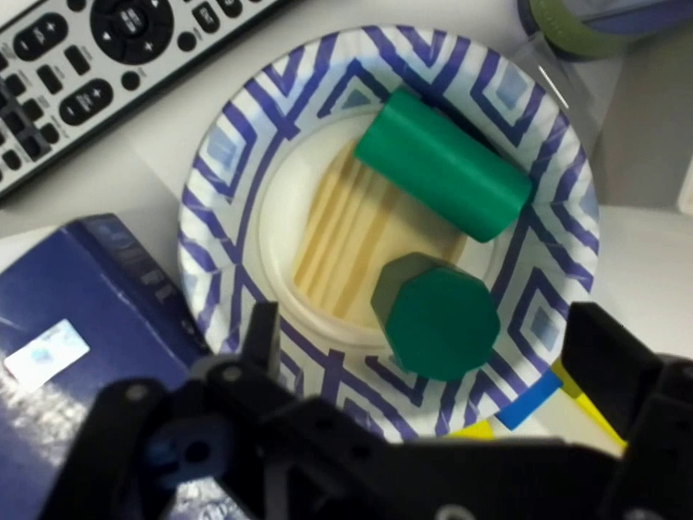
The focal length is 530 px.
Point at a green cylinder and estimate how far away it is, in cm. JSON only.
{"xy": [416, 149], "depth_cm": 18.8}
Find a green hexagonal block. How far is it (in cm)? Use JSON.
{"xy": [432, 304], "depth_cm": 17.6}
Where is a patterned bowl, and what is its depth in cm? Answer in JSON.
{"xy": [326, 85], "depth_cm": 19.0}
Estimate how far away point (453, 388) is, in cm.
20.3
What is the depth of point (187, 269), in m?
0.18
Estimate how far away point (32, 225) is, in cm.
22.0
